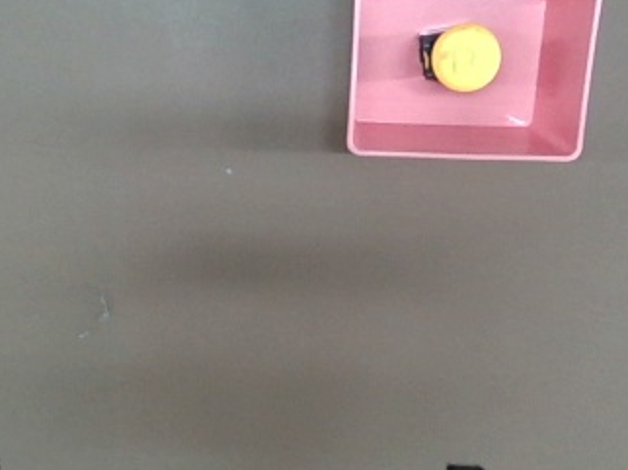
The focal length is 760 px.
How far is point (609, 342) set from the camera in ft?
1.930

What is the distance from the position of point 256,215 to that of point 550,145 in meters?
0.205

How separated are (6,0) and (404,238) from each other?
0.320 m

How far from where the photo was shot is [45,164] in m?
0.523

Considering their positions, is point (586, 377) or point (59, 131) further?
point (586, 377)

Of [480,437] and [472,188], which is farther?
[480,437]

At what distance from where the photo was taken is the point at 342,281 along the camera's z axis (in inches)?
22.10

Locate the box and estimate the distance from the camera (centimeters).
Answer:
[471,143], 49.4 centimeters

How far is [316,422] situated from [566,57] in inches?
12.75

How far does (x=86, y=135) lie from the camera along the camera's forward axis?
518 millimetres

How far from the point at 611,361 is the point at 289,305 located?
0.253 meters

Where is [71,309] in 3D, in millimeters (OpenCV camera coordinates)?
(-181, 55, 556)

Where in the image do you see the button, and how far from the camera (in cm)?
(465, 57), 43.4 cm

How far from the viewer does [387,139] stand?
48.9cm

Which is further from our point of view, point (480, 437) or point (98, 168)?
point (480, 437)

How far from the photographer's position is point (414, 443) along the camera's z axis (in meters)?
0.606

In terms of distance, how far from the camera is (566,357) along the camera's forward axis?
59.0 centimetres

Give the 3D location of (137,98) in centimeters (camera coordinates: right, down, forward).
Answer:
(-12.2, -9.4, 51.2)

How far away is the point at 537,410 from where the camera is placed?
602 millimetres
